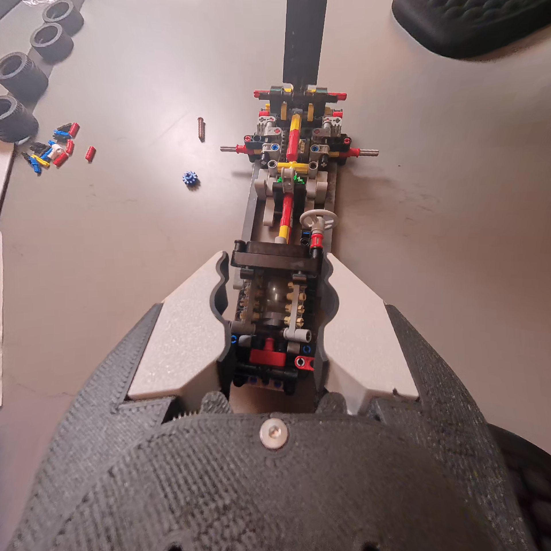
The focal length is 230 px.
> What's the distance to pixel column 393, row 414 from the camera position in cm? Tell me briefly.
Roughly 5.8 centimeters from the viewpoint.
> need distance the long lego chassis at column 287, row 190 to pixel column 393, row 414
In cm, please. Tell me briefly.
Around 14.4 centimeters, point to point.
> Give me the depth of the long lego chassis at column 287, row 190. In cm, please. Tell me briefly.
Looks like 16.4 centimeters.
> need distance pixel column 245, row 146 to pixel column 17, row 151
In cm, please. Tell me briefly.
About 26.4 centimeters apart.
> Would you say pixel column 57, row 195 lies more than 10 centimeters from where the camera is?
yes
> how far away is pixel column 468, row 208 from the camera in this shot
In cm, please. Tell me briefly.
About 18.7 centimeters.
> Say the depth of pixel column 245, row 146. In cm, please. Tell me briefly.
Roughly 19.3 centimeters.
